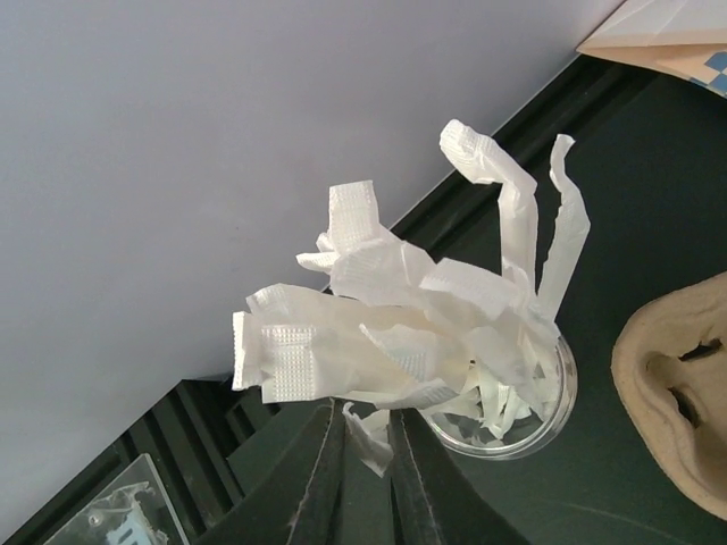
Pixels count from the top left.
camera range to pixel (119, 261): 0.24 metres
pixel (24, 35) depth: 0.14 metres
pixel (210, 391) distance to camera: 0.39 metres
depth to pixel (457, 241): 0.34 metres
